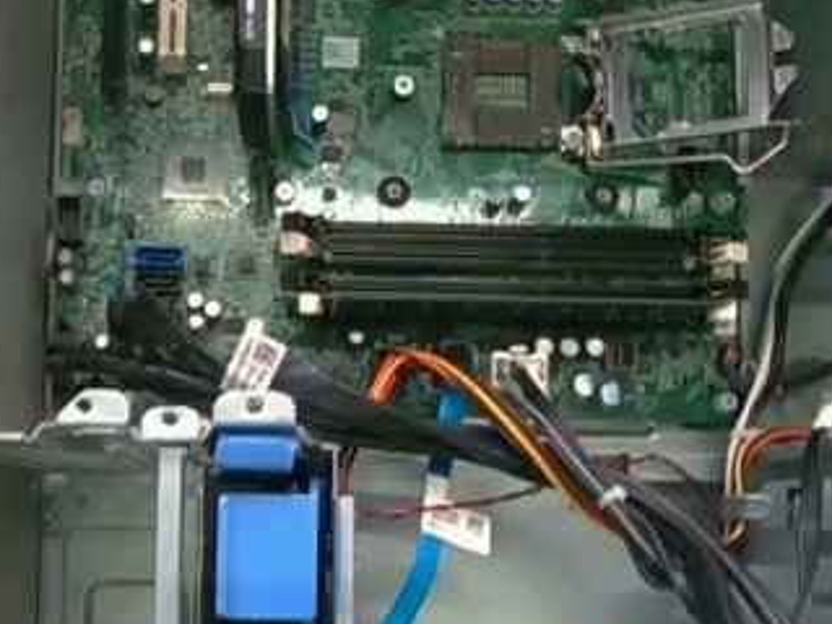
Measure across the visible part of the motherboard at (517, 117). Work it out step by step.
Physical size ~ 24.4 cm
Edges: (63, 102), (773, 126)
Size in the image = sqrt((773 - 63)**2 + (126 - 102)**2) = 710 px
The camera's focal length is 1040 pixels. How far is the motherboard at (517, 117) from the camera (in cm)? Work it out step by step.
Depth = focal length * physical size / size in the image = 1040 * 24.4 / 710 = 35.7 cm
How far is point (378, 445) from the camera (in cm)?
30.8
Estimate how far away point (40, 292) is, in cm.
34.9
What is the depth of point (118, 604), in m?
0.37
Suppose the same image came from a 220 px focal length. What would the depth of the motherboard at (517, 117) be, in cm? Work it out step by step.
Depth = focal length * physical size / size in the image = 220 * 24.4 / 710 = 7.6 cm
